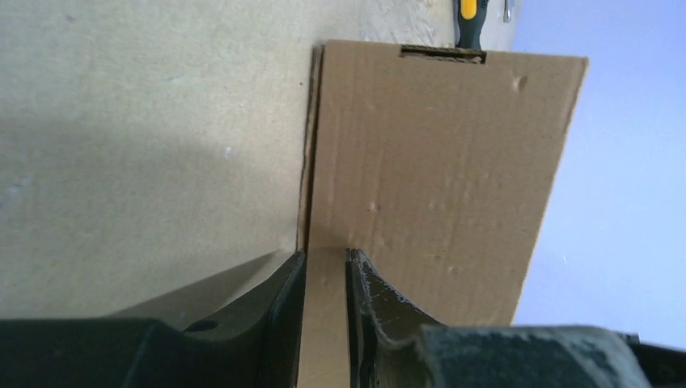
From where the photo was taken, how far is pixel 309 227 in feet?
0.539

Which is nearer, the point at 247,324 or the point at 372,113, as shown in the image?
the point at 247,324

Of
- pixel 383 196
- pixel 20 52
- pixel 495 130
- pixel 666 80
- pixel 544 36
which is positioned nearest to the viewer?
pixel 20 52

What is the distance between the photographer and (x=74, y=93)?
0.075m

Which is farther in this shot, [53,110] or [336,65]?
[336,65]

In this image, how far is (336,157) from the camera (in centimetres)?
14.5

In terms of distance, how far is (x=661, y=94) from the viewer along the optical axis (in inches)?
20.88

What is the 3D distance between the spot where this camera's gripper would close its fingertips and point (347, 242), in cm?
1.0

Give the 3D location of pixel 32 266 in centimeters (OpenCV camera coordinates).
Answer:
(-7.0, 1.5, 7.6)

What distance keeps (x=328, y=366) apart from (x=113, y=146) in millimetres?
139

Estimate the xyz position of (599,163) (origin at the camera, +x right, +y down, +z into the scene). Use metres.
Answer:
(0.418, -0.056, 0.574)

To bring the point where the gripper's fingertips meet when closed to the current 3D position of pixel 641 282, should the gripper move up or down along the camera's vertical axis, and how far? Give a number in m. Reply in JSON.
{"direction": "down", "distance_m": 0.114}

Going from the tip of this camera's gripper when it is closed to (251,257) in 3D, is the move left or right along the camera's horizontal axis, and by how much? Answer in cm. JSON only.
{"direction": "left", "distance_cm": 3.1}

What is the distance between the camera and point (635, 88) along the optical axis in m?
0.544

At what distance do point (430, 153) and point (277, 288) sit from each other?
0.072 m

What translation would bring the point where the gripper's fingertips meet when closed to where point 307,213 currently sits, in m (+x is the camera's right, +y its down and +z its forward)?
(-0.011, -0.016, 0.015)

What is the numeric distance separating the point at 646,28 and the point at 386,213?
65.3cm

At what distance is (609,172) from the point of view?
0.567 metres

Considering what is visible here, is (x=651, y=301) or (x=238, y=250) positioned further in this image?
(x=651, y=301)

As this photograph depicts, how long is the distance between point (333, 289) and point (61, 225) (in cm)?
10.8

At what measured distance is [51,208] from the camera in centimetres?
7.7

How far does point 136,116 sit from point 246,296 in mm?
55

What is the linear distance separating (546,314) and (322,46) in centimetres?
66.8

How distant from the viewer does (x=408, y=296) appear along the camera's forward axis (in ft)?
0.482

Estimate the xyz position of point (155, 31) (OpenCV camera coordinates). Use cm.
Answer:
(-4.8, -4.2, 8.6)

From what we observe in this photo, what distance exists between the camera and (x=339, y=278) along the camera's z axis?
15.9 cm

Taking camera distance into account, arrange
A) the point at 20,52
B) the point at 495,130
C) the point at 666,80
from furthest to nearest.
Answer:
the point at 666,80 > the point at 495,130 > the point at 20,52
